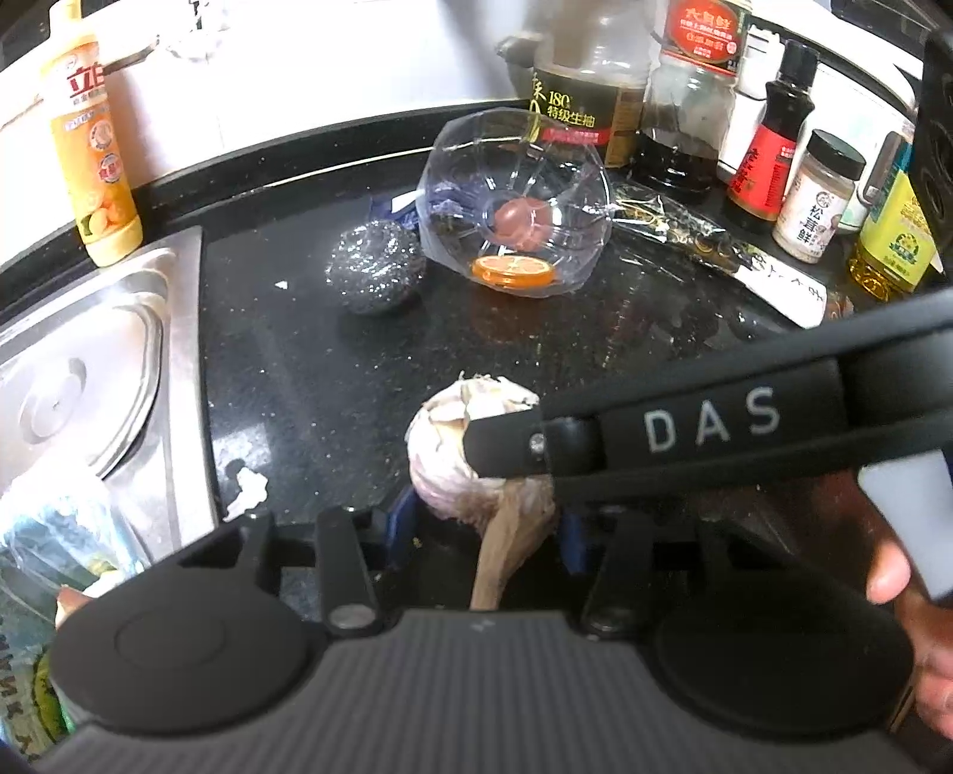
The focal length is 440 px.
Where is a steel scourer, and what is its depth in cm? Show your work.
Location: (375, 274)
Opposite edges: (331, 286), (420, 249)
Span in pixels = sqrt((420 - 331)**2 + (286 - 249)**2) = 96 px
Actual span ~ 5.0 cm
Distance = focal length * actual span / span in pixels = 440 * 5.0 / 96 = 22.9 cm
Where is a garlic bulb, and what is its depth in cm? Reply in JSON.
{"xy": [437, 455], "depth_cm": 13.9}
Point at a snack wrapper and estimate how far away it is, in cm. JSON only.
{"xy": [715, 238], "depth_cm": 27.3}
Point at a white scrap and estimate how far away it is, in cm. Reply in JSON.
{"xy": [247, 484], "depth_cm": 17.1}
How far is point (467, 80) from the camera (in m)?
0.372
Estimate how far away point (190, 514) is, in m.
0.153
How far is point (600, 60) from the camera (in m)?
0.287
